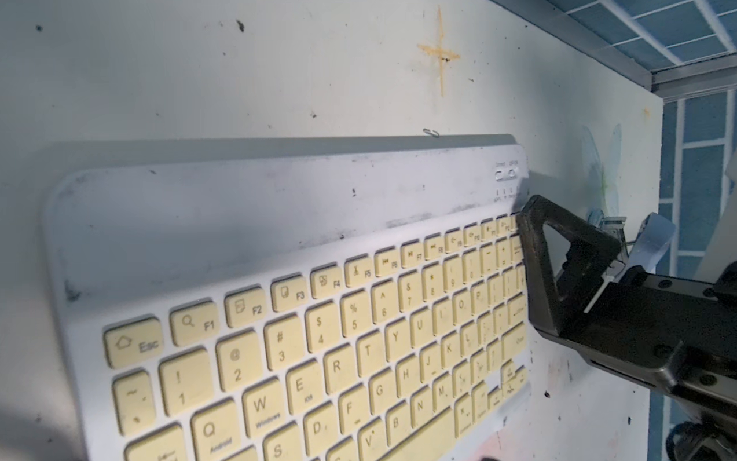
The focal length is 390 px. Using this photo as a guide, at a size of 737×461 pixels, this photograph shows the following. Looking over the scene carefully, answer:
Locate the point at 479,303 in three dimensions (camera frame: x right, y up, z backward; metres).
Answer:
(0.052, -0.034, -0.207)

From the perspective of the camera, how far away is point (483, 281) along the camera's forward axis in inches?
8.28

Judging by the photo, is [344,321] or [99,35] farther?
[344,321]

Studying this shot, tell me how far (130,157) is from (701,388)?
0.798 ft

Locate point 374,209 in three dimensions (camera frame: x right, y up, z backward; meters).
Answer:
(0.001, 0.007, -0.152)

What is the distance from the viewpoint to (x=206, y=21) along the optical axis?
0.112m

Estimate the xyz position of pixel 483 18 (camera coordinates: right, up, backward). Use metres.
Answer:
(0.059, 0.108, -0.234)

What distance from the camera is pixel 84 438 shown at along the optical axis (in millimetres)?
78

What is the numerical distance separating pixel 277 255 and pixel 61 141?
6.5 cm

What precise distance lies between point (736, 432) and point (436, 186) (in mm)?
156

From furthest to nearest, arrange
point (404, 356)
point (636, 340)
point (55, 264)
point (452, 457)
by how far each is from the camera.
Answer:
1. point (636, 340)
2. point (452, 457)
3. point (404, 356)
4. point (55, 264)

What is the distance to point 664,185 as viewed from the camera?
0.593 m

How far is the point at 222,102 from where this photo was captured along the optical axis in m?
0.116

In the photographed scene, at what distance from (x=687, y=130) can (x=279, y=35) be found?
1.976 feet

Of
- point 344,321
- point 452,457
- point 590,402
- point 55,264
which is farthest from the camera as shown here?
point 590,402

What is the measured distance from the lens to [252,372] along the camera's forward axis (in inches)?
4.33

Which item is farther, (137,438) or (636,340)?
(636,340)

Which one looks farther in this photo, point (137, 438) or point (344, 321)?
point (344, 321)

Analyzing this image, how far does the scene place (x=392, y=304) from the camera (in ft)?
0.518

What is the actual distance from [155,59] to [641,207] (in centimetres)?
50.1

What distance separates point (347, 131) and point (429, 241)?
57 mm

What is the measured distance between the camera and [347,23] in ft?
0.512

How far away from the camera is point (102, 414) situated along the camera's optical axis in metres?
0.080
